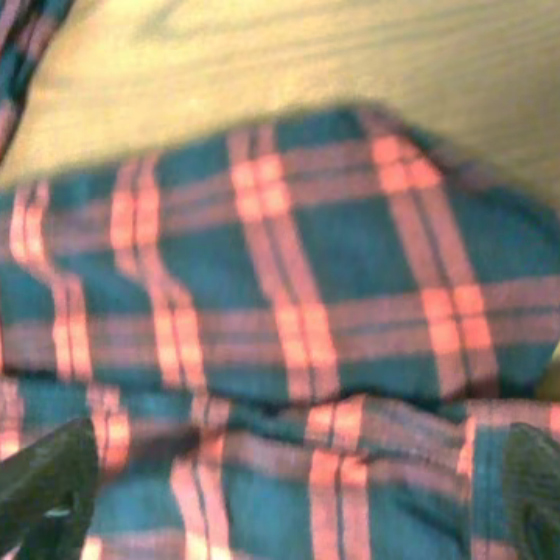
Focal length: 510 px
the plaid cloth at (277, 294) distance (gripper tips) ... 16.7cm
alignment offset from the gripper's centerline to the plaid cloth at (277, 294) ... left by 1.2cm and down by 4.5cm
